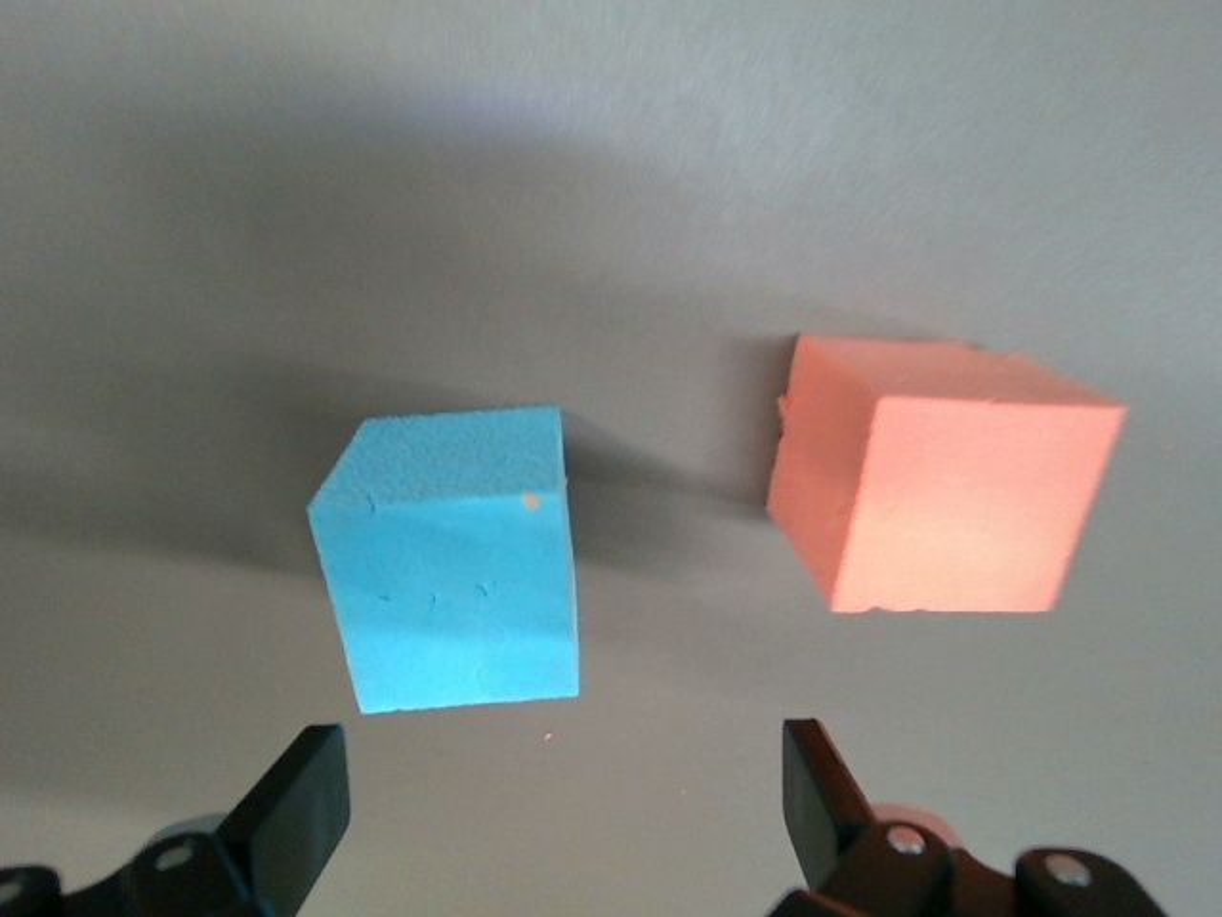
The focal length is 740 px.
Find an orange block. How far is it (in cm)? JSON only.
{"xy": [940, 469], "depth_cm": 17.3}
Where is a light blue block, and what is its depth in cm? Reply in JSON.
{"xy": [440, 516], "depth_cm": 17.0}
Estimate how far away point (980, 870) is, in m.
0.105
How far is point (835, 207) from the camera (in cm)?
20.4
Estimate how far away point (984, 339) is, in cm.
22.4
